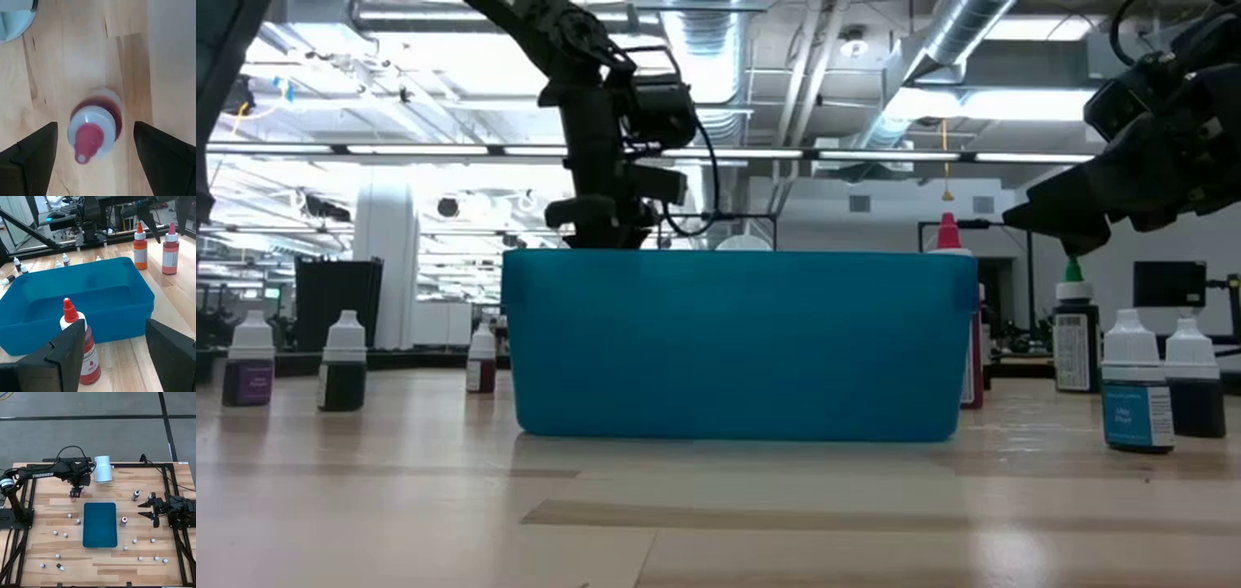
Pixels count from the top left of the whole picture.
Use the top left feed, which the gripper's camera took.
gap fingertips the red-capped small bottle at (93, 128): 15 millimetres
